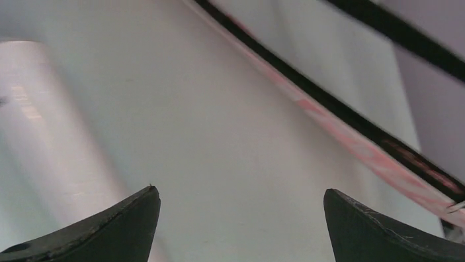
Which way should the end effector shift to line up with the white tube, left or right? left
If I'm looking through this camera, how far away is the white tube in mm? 271
